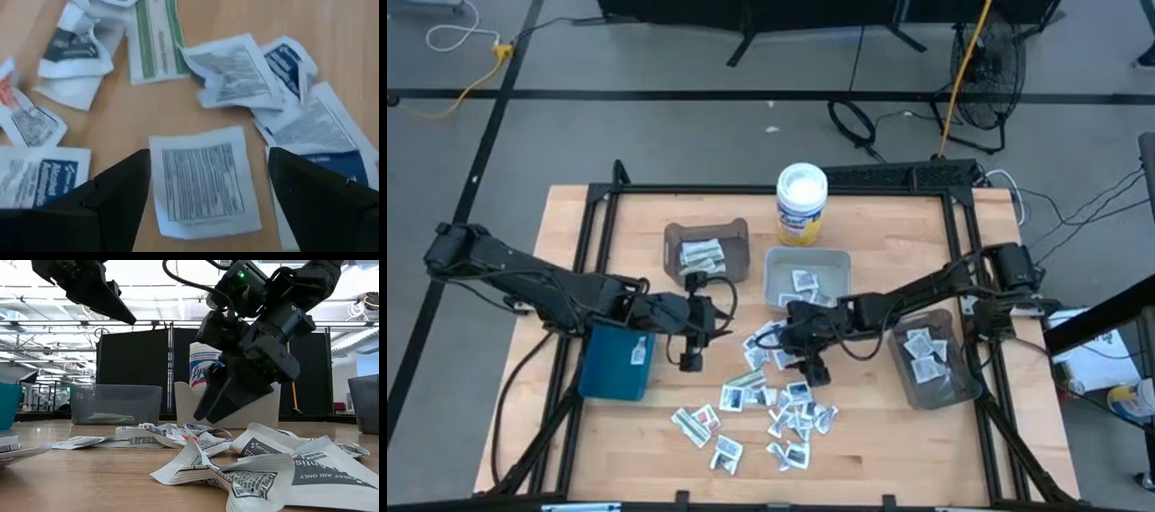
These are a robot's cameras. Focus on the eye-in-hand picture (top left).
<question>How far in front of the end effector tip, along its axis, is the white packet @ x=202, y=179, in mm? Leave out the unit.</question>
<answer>9</answer>
